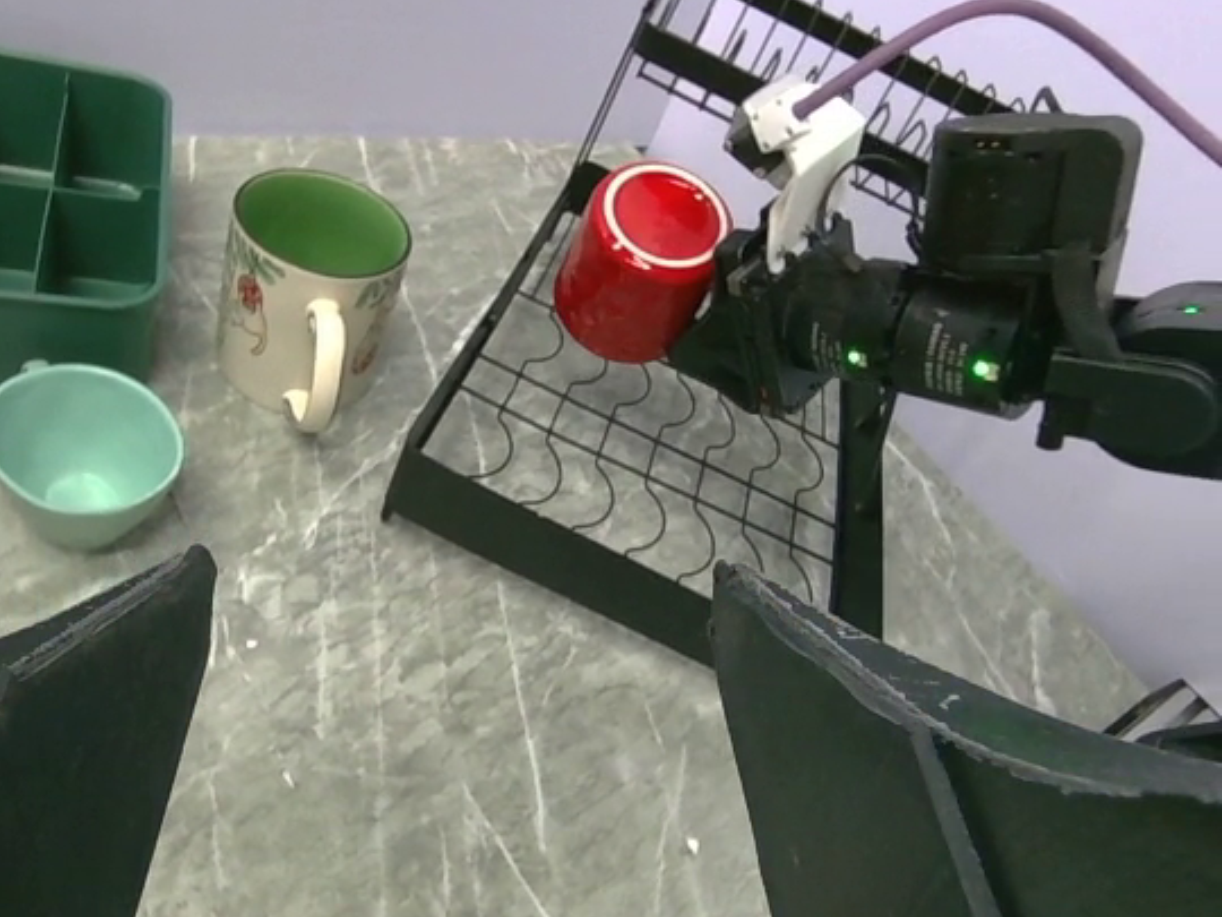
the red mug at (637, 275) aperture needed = 7.8 cm
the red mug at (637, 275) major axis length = 11.1 cm
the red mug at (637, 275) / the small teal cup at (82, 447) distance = 30.4 cm
